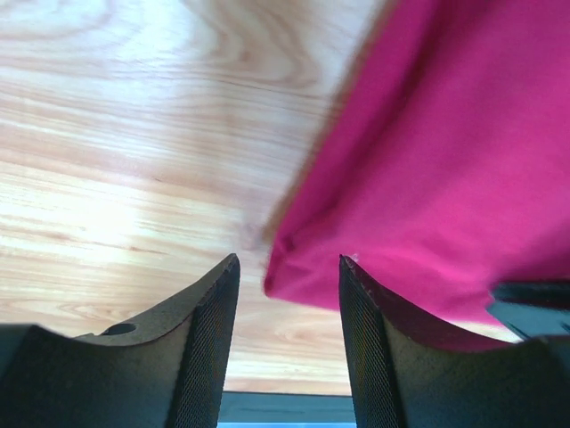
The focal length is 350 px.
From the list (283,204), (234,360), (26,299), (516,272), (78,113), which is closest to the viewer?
(78,113)

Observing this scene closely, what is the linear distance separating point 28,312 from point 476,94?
29.7 cm

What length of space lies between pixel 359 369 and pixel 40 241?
179 millimetres

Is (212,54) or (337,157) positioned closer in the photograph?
(212,54)

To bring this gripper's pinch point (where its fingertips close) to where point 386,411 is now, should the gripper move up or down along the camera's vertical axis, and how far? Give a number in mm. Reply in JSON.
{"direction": "down", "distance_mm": 21}

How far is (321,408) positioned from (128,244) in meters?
0.41

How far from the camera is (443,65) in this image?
119mm

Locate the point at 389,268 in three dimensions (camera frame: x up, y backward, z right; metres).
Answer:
(-0.031, -0.208, 0.059)

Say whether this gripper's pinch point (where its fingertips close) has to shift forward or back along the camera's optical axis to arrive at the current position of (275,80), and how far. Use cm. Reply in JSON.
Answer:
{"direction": "back", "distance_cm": 2.0}

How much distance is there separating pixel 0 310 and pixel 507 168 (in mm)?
317

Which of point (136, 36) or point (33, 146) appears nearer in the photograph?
point (136, 36)

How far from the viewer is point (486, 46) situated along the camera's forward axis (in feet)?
0.38

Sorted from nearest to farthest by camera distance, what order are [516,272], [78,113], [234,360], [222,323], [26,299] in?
1. [222,323]
2. [78,113]
3. [516,272]
4. [26,299]
5. [234,360]

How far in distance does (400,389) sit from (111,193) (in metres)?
0.15

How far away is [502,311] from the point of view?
0.20 meters

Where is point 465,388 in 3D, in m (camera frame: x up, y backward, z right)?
(-0.024, -0.048, 0.024)

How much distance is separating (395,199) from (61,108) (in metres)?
0.14

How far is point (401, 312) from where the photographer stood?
0.09 metres

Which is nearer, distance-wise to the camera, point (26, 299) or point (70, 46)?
point (70, 46)

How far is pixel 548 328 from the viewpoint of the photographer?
18.9cm

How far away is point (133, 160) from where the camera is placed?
0.494 feet

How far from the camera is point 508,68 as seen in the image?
119 mm

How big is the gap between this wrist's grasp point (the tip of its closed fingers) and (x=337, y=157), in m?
0.05

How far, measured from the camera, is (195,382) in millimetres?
80

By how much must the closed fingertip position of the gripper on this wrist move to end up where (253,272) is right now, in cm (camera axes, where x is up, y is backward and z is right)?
(-1.5, -7.4, -2.3)

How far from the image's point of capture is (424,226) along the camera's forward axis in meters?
0.18

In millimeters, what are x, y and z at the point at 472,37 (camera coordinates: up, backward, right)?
(60, -115, 61)
